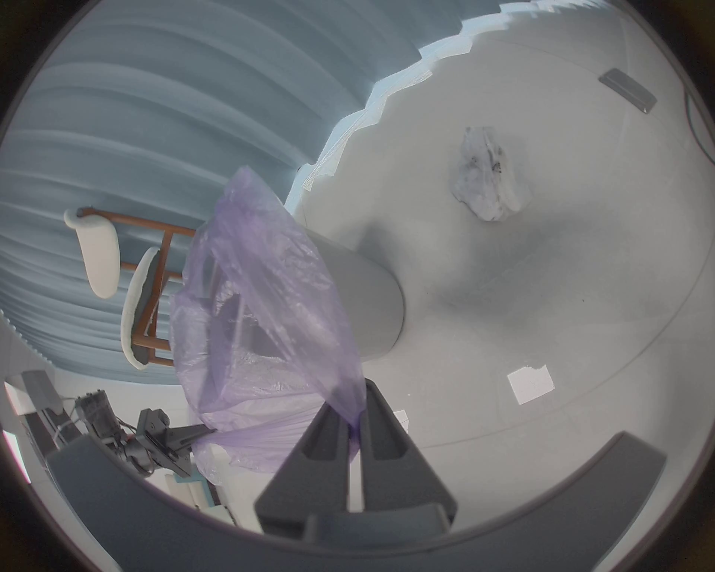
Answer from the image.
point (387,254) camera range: 13 inches
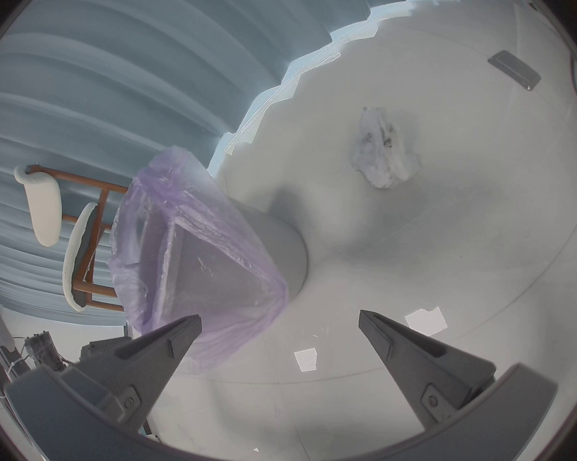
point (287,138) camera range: 16 inches
